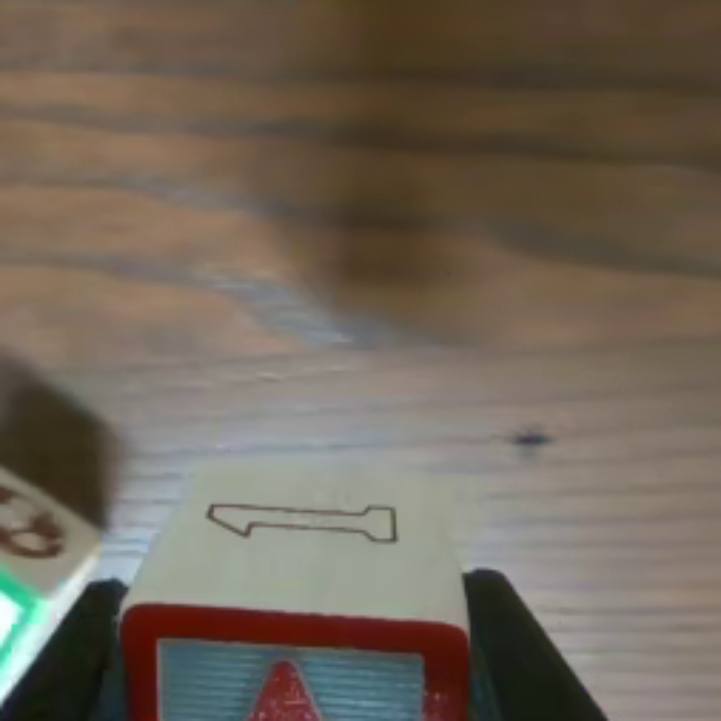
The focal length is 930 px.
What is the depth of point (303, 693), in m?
0.077
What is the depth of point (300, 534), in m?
0.090
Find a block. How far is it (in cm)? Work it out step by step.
Position in the image: (294, 616)
Endpoints: (123, 645), (468, 645)
Span in pixels = 468 - 123 = 345 px
Actual span ≈ 2.9 cm
Depth = focal length · actual span / span in pixels = 930 · 2.9 / 345 = 7.8 cm
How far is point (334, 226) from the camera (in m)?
0.162
